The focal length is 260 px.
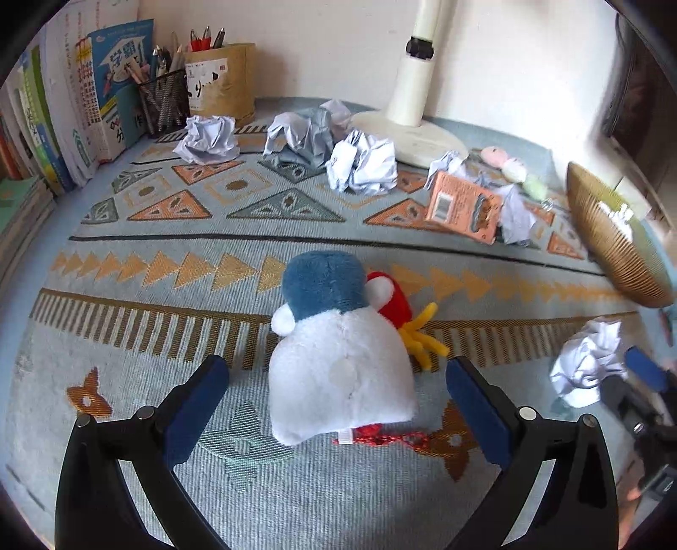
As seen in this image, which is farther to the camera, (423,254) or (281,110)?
(281,110)

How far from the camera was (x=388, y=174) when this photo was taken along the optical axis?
17.7 centimetres

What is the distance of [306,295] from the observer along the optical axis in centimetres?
9.5

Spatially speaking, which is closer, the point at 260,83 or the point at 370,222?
the point at 370,222

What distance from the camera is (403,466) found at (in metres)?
0.092

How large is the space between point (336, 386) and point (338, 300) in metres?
0.030

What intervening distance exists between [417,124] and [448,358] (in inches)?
12.01

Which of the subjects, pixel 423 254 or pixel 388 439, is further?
pixel 423 254

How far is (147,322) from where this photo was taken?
0.118 metres

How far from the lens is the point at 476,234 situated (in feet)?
0.557

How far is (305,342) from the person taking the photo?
0.284 ft

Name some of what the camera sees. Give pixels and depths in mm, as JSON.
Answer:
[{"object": "patterned rug", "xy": [127, 262], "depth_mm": 140}, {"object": "plush penguin", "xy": [339, 372], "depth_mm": 82}]

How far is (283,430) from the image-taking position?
0.079 meters

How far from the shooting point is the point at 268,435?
0.315 ft

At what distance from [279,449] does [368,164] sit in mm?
183

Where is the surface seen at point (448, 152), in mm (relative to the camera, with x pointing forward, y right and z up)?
(187, 96, 110)

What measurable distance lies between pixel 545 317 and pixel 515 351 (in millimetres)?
52

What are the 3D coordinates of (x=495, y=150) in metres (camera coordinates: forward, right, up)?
(0.272, 0.219, 0.181)
